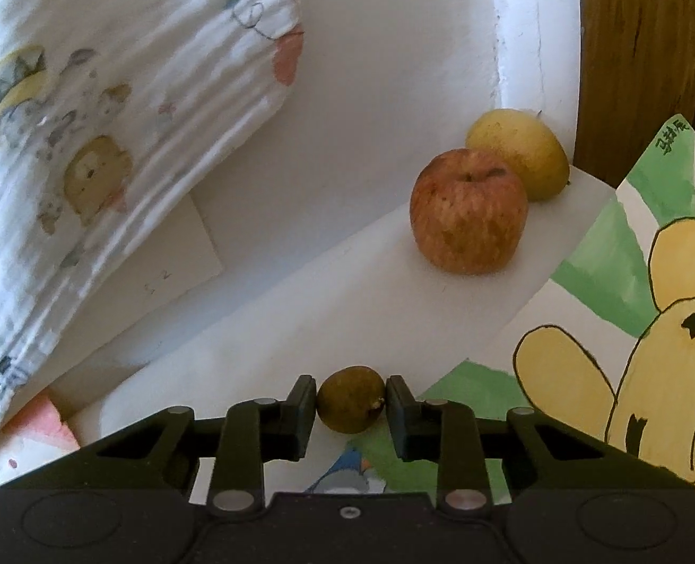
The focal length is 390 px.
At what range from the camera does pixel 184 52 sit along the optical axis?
0.387 feet

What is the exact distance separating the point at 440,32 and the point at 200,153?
15.9cm

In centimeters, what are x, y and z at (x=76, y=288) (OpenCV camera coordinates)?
(-11.5, 0.2, 14.1)

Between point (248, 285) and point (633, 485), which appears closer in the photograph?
point (633, 485)

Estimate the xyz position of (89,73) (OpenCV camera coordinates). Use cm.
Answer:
(-8.7, -7.1, 9.9)

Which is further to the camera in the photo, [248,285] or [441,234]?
[248,285]

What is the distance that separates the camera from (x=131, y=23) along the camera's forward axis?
0.10 meters

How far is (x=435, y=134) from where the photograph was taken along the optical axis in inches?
9.40

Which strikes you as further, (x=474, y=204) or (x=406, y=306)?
(x=406, y=306)

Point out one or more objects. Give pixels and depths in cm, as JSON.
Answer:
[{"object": "yellow fruit", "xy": [519, 153], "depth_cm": 20.4}, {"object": "brown wooden post", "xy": [638, 32], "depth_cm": 13.5}, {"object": "white ledge", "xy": [346, 270], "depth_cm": 22.7}, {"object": "white printed blanket", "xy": [81, 138], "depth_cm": 11.0}, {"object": "red apple", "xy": [468, 212], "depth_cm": 17.5}]

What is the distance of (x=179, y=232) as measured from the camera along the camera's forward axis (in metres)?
0.18

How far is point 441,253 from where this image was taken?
192 mm

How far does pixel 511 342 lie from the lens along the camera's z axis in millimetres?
175

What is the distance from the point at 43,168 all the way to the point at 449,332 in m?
0.19

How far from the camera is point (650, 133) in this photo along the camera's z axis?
0.551 feet

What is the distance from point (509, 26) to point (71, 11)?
0.811 feet

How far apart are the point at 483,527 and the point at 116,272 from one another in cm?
18.6

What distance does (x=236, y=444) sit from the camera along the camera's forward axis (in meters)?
0.07
